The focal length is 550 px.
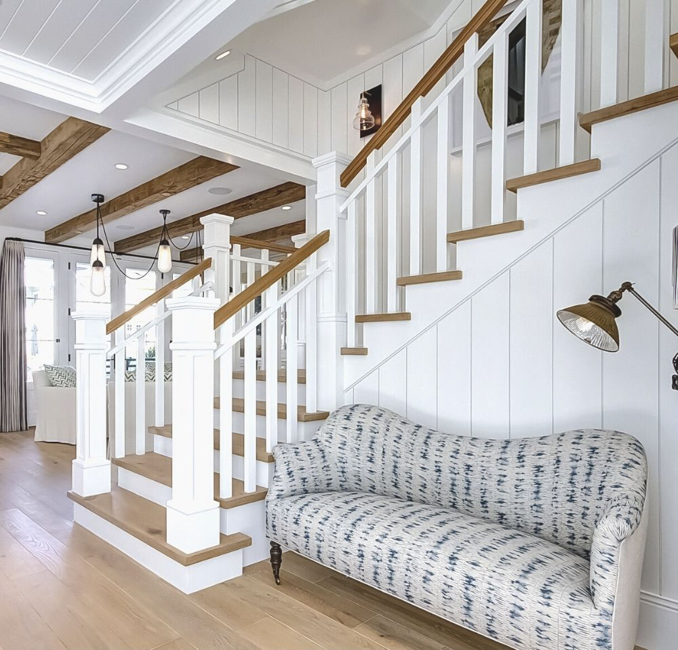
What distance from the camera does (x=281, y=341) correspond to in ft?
18.7

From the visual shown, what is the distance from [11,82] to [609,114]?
2.92 meters

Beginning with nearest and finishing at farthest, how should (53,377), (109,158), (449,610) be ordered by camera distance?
(449,610) < (109,158) < (53,377)

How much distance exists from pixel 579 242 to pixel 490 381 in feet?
2.09

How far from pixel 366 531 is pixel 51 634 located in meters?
1.16

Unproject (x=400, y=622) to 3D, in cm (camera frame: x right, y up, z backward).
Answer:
(22, -108, -198)

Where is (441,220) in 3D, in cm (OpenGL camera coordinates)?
(46, 47, -244)

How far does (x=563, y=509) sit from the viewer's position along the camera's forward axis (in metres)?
1.76

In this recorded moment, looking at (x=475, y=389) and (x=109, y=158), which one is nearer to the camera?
(x=475, y=389)

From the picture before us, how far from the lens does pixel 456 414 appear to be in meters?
2.33

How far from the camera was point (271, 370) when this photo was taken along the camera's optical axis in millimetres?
2590

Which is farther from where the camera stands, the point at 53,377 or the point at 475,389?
the point at 53,377

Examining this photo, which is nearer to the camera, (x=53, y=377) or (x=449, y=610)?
(x=449, y=610)

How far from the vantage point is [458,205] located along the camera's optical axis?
3.64 meters

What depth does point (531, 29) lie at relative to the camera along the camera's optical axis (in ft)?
7.07

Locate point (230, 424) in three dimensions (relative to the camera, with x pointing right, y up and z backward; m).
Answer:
(-0.48, -0.44, -2.42)

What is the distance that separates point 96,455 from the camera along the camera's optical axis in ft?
10.1

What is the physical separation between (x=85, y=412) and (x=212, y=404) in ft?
4.02

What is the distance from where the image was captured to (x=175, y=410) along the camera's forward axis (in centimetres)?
232

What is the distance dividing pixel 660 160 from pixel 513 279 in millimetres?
635

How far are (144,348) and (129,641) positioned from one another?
1761 millimetres

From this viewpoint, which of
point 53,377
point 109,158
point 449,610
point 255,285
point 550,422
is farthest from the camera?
point 53,377

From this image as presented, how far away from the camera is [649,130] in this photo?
185 cm
